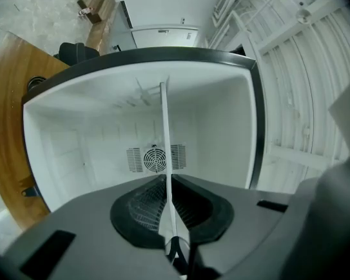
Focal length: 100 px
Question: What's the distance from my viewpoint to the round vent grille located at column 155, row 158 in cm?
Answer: 30.5 centimetres

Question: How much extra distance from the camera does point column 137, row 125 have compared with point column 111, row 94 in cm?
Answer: 15.2 centimetres

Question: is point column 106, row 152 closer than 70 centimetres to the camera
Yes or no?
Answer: yes

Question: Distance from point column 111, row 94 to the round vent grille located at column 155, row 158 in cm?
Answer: 22.3 centimetres

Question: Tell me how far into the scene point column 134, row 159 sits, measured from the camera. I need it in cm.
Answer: 30.0 centimetres

